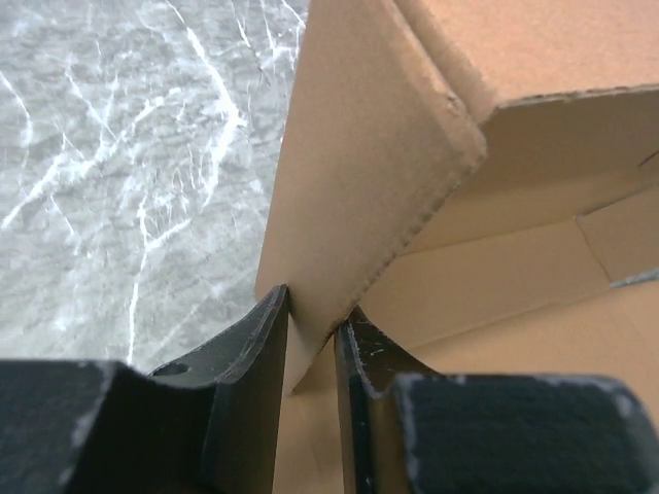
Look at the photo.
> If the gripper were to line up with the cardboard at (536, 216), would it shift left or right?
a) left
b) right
b
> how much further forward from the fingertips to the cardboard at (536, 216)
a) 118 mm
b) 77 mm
a
